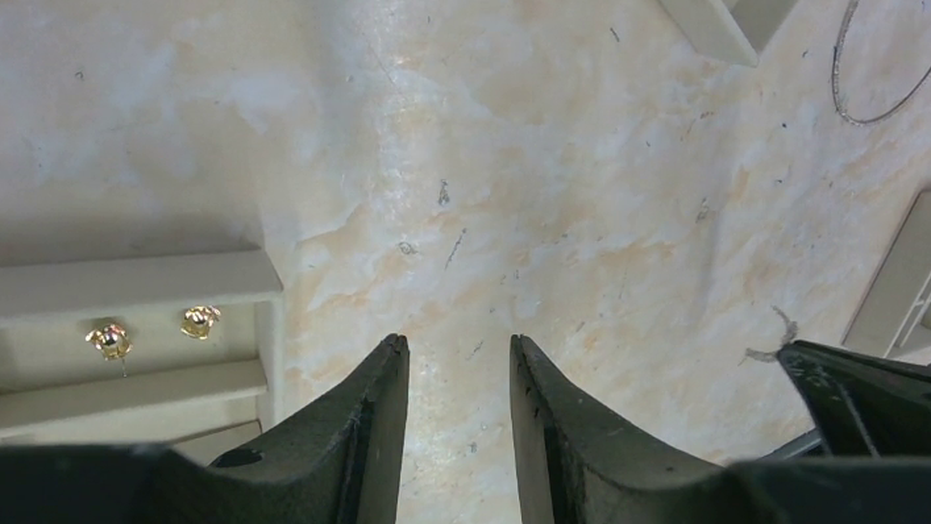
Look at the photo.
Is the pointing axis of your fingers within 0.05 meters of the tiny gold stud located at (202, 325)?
no

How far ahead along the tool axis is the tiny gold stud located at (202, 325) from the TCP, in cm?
roughly 2.7 centimeters

